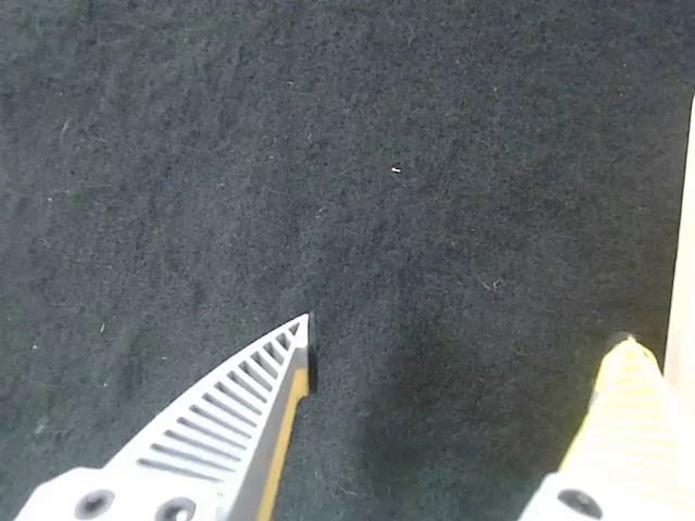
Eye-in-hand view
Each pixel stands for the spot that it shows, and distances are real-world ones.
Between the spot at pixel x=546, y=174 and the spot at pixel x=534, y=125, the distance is 0.7 in.
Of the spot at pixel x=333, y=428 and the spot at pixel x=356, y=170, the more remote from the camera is the spot at pixel x=356, y=170.
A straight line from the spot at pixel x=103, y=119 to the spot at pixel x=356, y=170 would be 3.9 in long.
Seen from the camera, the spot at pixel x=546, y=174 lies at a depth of 6.3 in.
